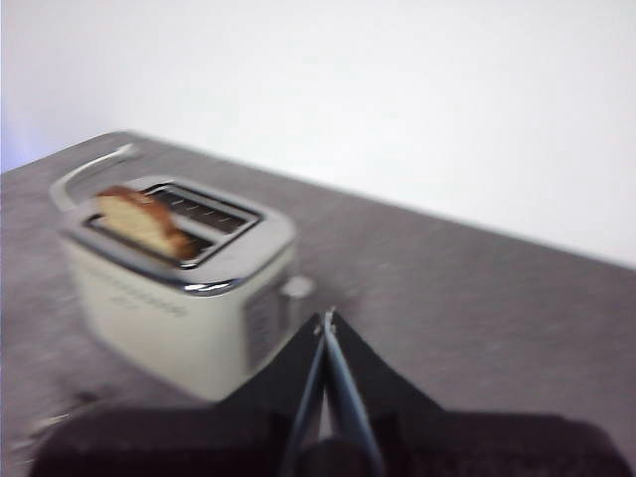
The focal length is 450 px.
Query: Figure out whether the toaster at pixel [173, 283] lies left or right of the hand.
Result: left
Query: Is the bread at pixel [141, 223] less than 150 millimetres from where the fingers end? (yes/no)
Result: no
Query: depth from camera for the toaster at pixel [173, 283]
No need to be exact. Don't use digits.
Result: four hundred ten millimetres
